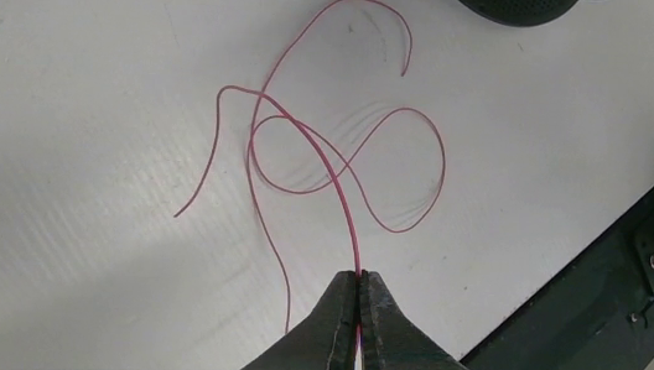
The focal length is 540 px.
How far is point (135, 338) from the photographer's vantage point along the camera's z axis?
0.280 m

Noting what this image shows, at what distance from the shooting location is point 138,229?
0.283 meters

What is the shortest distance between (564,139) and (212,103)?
27.3cm

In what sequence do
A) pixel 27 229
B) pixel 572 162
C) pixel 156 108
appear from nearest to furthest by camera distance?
pixel 27 229 < pixel 156 108 < pixel 572 162

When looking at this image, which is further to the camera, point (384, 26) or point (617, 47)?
point (617, 47)

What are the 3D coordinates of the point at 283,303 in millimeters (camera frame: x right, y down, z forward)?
(-25, 70, 313)

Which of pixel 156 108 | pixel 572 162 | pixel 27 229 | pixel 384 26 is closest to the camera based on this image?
pixel 27 229

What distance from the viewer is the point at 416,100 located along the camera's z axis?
14.06 inches

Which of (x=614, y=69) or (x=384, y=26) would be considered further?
(x=614, y=69)

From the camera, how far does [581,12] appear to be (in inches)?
16.75

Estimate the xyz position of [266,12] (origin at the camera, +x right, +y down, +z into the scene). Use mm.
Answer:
(-34, -98, 317)

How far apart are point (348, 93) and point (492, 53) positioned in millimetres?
122

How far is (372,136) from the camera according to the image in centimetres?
34.2

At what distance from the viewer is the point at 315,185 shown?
0.324 m

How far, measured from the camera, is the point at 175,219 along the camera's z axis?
29.1 cm

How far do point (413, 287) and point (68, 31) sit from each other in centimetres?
24.3

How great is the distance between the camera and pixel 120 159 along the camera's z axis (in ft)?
0.923

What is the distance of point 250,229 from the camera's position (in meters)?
0.307

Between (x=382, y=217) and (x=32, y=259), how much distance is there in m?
0.193

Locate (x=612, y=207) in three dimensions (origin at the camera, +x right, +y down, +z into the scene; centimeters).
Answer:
(24.1, 1.9, 43.6)

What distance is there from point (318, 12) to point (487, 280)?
214mm

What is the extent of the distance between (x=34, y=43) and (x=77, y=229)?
3.55 inches

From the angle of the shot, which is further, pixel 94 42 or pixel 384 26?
pixel 384 26
